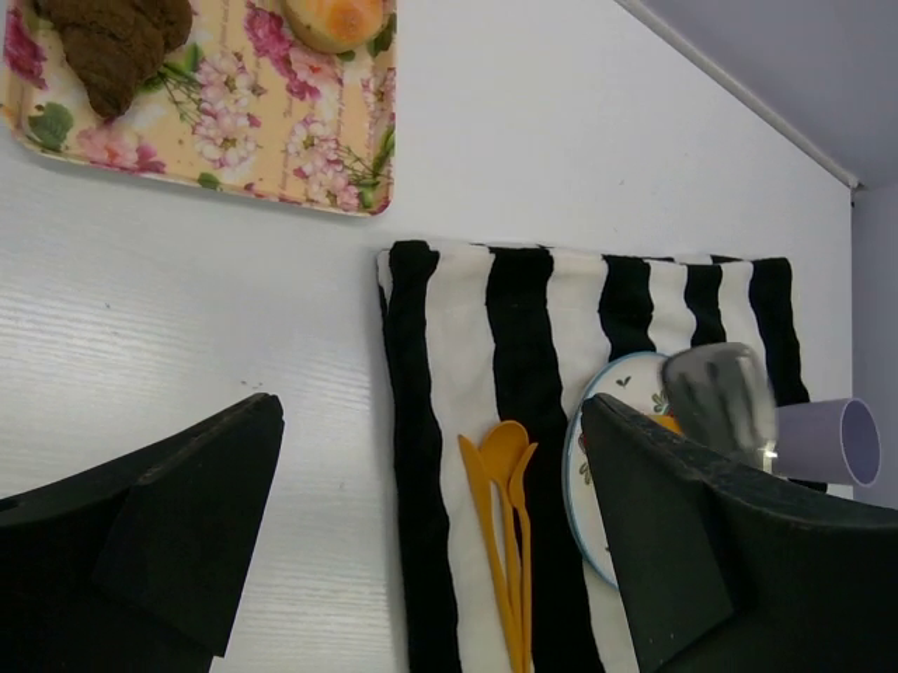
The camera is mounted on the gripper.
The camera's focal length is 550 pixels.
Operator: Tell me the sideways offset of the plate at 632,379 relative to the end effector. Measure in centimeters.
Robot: right by 16.2
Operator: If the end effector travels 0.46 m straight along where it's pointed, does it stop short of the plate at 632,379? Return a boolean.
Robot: false
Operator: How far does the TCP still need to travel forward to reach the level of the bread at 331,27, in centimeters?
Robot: 29.1
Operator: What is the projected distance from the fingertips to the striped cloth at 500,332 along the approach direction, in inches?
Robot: 7.3
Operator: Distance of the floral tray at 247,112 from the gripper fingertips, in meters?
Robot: 0.278
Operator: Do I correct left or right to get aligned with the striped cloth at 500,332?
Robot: right
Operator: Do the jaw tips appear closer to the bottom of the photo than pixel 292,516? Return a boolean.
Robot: false
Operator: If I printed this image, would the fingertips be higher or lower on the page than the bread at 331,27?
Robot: lower
